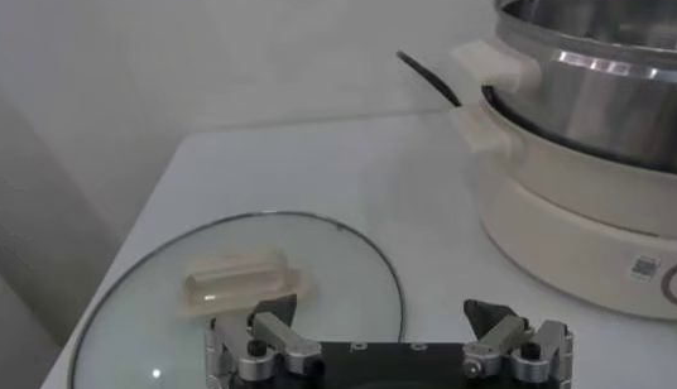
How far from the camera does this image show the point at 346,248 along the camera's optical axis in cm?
43.1

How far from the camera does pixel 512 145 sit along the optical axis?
1.104 feet

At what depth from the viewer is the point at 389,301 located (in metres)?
0.370

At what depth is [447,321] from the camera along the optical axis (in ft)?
1.163

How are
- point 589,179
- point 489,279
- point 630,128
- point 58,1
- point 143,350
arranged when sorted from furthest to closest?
point 58,1
point 489,279
point 143,350
point 589,179
point 630,128

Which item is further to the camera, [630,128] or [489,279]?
[489,279]

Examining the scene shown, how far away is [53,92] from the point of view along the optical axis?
613 millimetres

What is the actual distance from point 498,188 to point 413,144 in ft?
0.788

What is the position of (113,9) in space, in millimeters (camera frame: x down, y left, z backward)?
(-241, 294, -564)

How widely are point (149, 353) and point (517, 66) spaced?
36.0 cm

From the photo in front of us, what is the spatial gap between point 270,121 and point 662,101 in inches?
20.70

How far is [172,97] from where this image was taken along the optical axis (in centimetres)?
63.3

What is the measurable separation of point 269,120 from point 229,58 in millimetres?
109

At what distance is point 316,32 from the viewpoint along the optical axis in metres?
0.600

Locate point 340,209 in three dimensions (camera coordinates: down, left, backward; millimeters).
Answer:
(18, -3, -494)

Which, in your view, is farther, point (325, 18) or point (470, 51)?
point (325, 18)

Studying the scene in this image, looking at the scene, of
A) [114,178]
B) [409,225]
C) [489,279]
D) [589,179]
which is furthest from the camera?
[114,178]

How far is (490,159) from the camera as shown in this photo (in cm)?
36.0

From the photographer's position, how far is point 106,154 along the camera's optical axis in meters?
0.669

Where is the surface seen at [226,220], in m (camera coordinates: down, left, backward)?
(0.030, 0.126, -0.478)

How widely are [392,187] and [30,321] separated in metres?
0.625

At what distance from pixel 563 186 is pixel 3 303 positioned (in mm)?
768

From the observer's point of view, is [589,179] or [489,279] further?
[489,279]
